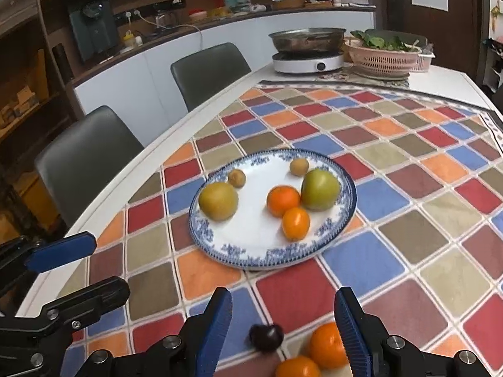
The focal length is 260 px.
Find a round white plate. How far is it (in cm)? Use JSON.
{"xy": [250, 241], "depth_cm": 29.7}
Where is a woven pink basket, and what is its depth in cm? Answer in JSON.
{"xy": [377, 61], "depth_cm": 59.0}
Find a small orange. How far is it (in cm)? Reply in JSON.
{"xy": [298, 374], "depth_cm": 17.2}
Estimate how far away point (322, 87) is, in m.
0.638
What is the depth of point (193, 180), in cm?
40.7
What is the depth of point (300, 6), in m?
1.462
